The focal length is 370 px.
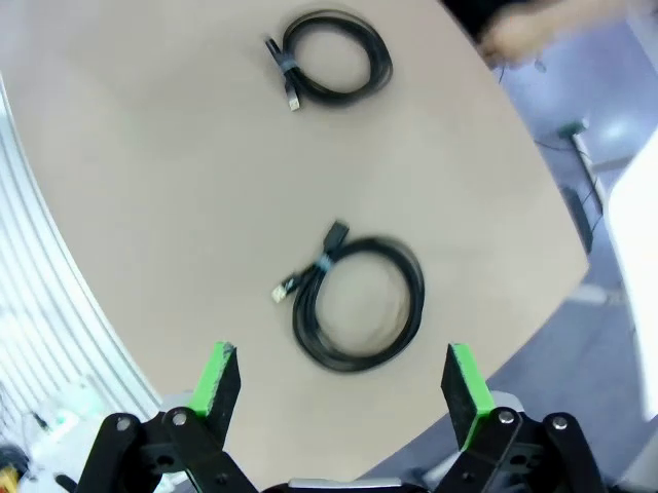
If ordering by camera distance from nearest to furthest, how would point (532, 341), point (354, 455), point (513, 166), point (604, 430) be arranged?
point (354, 455), point (513, 166), point (532, 341), point (604, 430)

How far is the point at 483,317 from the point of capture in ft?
1.49

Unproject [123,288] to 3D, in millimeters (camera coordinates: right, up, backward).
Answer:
(-228, -36, -368)

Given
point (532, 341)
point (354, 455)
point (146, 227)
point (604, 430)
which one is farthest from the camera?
point (604, 430)

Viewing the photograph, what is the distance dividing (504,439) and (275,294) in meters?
0.33

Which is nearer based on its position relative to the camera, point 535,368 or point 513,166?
point 513,166

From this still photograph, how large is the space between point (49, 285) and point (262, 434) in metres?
0.41

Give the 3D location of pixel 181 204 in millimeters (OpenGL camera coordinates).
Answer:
(-162, 56, -381)

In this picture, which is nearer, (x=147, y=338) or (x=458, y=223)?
(x=147, y=338)

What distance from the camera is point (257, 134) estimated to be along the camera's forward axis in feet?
1.30

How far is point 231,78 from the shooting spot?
1.277ft

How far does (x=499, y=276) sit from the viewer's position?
1.504 ft

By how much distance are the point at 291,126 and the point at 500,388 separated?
1489 mm

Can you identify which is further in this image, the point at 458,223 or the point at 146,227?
the point at 458,223

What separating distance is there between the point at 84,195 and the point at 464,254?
463mm

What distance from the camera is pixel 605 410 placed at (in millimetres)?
1593

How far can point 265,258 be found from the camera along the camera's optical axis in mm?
400

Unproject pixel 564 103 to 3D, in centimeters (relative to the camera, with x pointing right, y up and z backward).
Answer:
(123.8, 80.4, -156.3)

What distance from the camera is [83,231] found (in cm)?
35.8

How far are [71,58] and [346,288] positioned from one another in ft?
1.52

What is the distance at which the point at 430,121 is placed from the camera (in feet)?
1.43

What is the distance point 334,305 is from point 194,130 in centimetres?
25.4

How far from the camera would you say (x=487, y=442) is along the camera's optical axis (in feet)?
0.26
